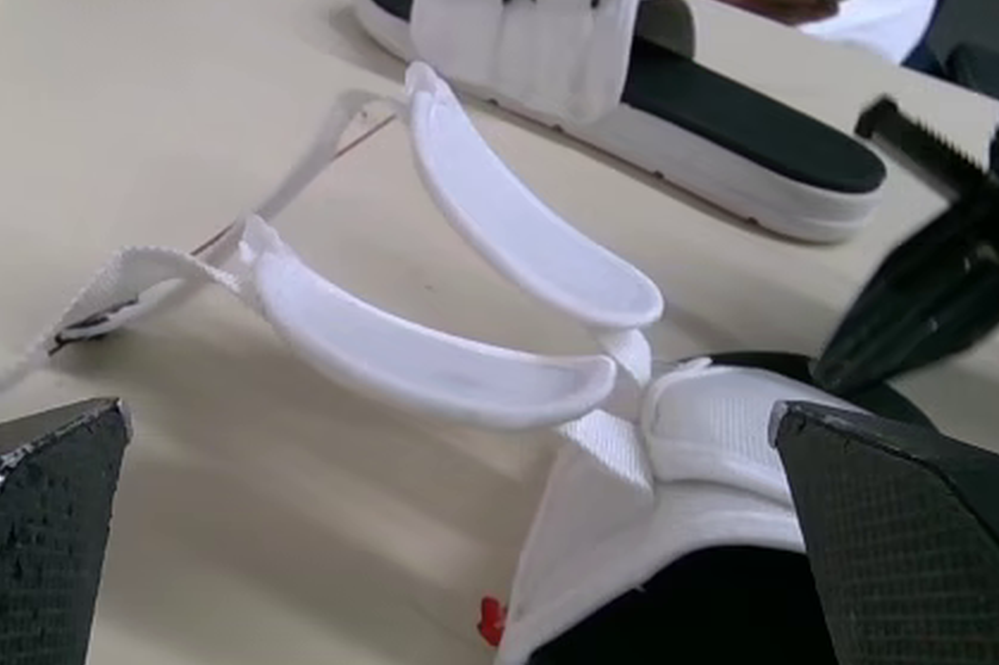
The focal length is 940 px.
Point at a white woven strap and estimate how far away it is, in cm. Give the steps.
Position in the image: (528, 25)
Opposite edges: (413, 35), (692, 30)
Size in the image = √((692 − 413)² + (35 − 30)²) = 279 px
True size ≈ 13.1 cm
Distance = focal length × true size / size in the image = 940 × 13.1 / 279 = 44.1 cm
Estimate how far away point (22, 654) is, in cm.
7.2
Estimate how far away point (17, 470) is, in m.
0.073
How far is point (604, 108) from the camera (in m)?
0.406
